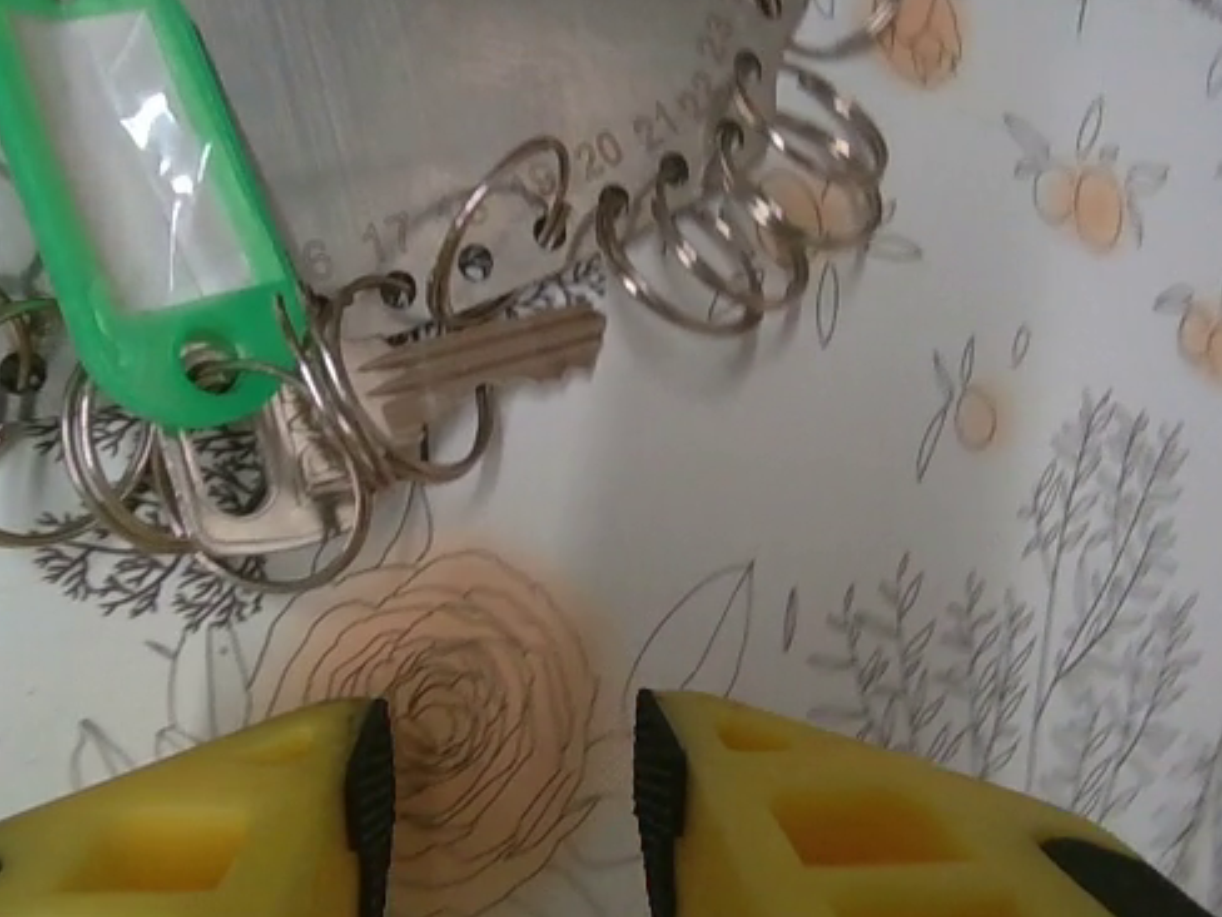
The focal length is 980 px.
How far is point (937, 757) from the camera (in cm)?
13.6
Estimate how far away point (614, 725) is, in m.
0.12
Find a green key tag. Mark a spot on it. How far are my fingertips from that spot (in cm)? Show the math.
Where the fingertips would meet: at (515, 742), depth ≈ 9.3 cm
Green key tag: at (164, 256), depth ≈ 9.1 cm
Forward = object depth - fingertip depth = 9.1 - 9.3 = -0.2 cm
Right of the fingertips ≈ -3.3 cm
Down from the fingertips ≈ -4.6 cm
Straight-line distance = sqrt(forward^2 + right^2 + down^2) = sqrt((-0.2)^2 + (-3.3)^2 + (-4.6)^2) = 5.7 cm
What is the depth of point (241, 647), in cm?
10.1
